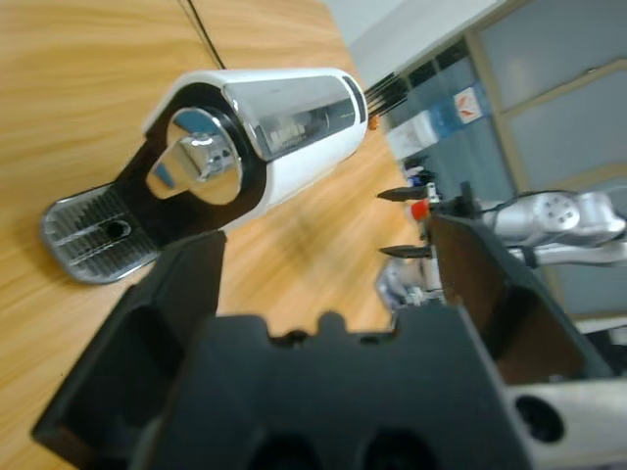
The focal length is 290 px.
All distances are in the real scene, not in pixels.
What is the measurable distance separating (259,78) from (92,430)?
210mm

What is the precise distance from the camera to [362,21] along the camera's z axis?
6.011 feet

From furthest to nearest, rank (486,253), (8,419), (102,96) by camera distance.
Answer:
(102,96) > (8,419) > (486,253)

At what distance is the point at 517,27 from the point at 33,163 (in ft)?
7.728

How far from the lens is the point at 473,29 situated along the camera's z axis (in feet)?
5.775

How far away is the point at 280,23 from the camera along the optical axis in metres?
0.638

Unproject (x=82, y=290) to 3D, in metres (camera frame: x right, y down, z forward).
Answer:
(-0.217, 0.033, 0.264)

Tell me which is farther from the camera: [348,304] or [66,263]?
[348,304]

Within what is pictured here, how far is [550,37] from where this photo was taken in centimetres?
161.9

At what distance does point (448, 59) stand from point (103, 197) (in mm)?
2278

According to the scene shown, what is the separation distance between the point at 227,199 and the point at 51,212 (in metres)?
0.163

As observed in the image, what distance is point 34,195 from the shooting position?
9.93 inches

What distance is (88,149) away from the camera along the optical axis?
0.295 m

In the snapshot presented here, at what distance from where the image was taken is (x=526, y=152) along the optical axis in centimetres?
194.8

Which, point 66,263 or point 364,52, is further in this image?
point 364,52

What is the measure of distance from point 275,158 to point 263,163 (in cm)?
1.0

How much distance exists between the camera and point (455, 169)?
220.5 centimetres

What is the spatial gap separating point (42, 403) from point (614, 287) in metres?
3.022

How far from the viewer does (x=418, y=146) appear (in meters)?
2.081

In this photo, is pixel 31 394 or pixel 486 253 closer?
pixel 486 253

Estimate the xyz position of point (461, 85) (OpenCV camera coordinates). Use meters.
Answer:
(0.938, -1.113, 1.918)

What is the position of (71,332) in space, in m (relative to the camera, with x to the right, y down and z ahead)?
(-0.217, 0.069, 0.250)

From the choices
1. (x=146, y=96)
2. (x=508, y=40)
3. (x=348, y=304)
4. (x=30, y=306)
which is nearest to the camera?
(x=30, y=306)
